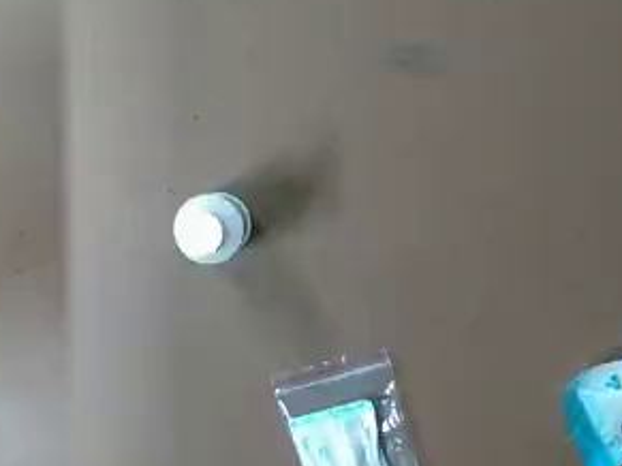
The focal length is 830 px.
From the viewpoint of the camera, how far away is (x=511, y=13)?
0.590 metres

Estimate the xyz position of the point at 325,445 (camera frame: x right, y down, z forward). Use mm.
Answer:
(11, 160, 613)

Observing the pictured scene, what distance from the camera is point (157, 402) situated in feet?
2.026

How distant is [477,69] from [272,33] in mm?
148

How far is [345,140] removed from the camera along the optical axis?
1.967 ft

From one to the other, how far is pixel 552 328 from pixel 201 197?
27.2cm

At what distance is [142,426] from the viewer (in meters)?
0.619

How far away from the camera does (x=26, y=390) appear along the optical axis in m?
0.620

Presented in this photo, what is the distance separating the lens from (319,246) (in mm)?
605

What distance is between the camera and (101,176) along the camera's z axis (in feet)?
1.992

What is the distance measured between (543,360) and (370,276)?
0.142 m

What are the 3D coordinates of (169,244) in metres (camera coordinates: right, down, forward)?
(-0.103, 0.009, 0.609)

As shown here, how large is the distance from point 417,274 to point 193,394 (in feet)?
0.622

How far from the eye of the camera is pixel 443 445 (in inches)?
24.12

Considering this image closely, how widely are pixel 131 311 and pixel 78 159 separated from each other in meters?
0.117

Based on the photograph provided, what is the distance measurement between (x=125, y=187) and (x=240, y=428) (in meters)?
0.199

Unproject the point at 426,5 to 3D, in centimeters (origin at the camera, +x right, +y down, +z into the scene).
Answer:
(8.1, -15.9, 59.1)

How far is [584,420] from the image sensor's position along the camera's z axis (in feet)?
1.976
